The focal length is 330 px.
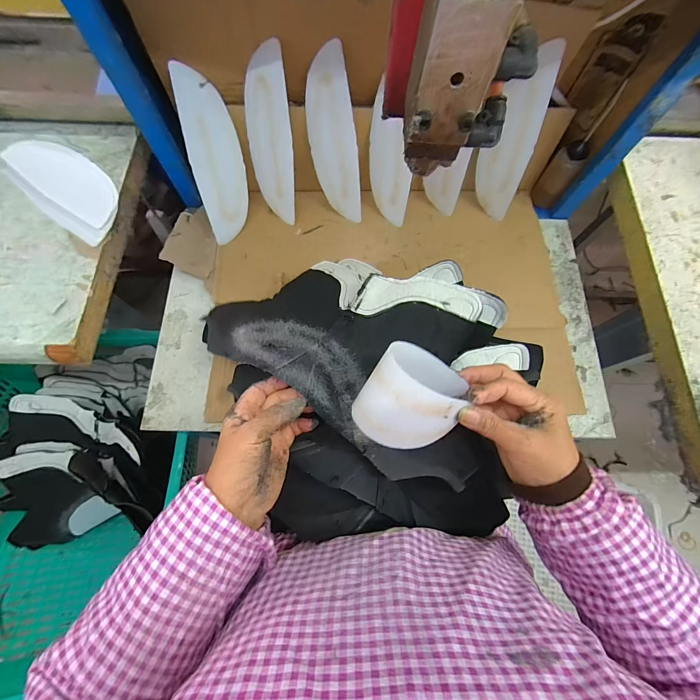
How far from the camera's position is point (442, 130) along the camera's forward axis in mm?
186

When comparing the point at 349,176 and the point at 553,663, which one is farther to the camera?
the point at 349,176

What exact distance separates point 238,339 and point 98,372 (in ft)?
1.660

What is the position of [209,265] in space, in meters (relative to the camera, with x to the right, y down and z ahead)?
(-0.221, -0.134, 0.523)

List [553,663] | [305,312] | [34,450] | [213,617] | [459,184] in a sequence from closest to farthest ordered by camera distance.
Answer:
[553,663], [213,617], [305,312], [459,184], [34,450]

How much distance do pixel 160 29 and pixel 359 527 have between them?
613 millimetres

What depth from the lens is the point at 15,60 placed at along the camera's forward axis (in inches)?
23.21

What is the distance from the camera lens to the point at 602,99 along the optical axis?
0.475 m

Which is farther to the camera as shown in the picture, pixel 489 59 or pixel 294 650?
pixel 294 650

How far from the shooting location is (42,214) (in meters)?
0.491

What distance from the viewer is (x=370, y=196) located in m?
0.556

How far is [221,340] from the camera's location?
1.357 ft

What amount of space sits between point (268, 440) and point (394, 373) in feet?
0.402

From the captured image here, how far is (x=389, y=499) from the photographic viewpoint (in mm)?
352

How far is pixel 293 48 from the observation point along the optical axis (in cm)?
41.0

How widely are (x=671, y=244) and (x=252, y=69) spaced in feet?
2.073

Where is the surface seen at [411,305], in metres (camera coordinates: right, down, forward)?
(0.068, -0.050, 0.367)

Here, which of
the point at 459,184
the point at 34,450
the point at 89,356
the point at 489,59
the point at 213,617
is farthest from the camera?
the point at 34,450

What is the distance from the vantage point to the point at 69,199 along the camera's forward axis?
491 mm

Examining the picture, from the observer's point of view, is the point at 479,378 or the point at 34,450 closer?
the point at 479,378

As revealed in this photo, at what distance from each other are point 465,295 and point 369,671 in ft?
1.044

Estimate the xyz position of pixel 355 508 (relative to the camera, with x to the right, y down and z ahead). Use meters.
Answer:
(0.006, 0.173, 0.361)

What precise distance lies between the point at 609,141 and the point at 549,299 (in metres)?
0.220
